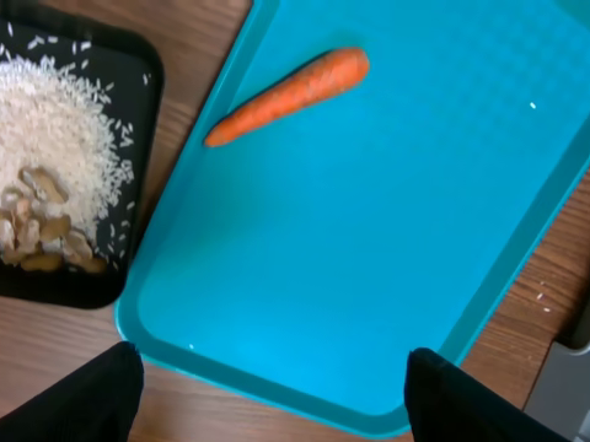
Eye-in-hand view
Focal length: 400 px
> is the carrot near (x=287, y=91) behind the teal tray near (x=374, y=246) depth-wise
No.
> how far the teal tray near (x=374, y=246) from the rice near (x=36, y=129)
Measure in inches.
10.6 in.
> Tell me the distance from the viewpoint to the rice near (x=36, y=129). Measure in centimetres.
26.1 cm.
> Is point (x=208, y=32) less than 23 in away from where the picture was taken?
Yes.
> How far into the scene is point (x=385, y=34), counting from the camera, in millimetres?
299 mm.
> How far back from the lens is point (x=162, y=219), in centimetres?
29.5 cm.
